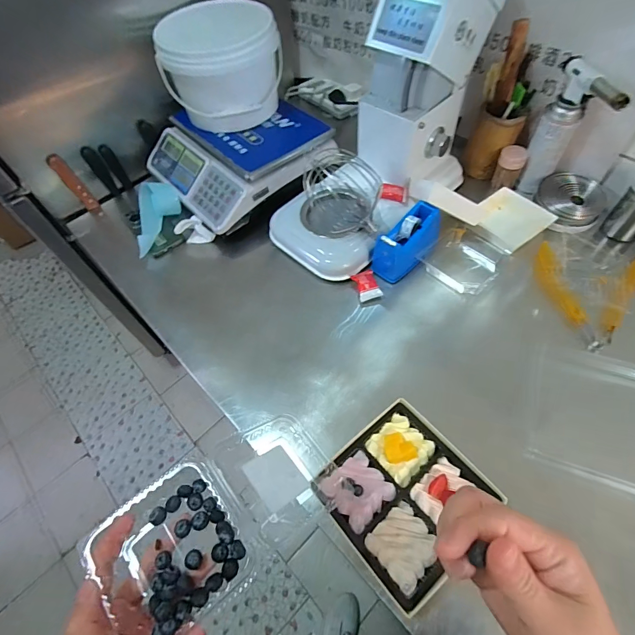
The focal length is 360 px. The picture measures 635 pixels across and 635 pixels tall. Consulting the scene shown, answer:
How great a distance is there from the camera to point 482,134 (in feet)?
2.428

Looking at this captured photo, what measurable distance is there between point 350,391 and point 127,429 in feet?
3.705

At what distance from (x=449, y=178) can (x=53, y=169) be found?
32.24 inches

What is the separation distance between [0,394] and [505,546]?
5.944ft

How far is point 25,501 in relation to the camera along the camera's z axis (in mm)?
1216

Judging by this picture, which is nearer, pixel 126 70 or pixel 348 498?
pixel 348 498

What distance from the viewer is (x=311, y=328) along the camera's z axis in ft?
2.213

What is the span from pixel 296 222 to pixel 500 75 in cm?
45.8

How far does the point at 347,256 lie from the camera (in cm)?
68.5

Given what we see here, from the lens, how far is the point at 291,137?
0.755 m

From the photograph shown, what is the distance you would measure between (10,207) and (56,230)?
95 millimetres

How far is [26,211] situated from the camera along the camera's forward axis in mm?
798

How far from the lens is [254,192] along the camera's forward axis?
28.29 inches

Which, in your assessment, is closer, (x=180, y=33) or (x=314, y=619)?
(x=180, y=33)

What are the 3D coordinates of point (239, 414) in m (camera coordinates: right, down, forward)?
(-0.121, 0.151, 0.563)

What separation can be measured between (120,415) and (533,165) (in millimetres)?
1498

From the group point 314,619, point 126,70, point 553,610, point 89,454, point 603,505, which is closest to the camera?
point 553,610

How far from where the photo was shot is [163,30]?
26.89 inches

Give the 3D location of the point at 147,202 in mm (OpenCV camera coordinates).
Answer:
(-370, -252, 791)

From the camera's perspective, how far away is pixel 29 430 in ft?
4.435

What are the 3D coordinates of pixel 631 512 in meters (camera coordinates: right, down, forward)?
(0.392, 0.243, 0.451)

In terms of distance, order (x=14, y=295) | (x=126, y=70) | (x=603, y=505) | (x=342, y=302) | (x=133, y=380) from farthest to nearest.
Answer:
(x=14, y=295), (x=133, y=380), (x=126, y=70), (x=342, y=302), (x=603, y=505)
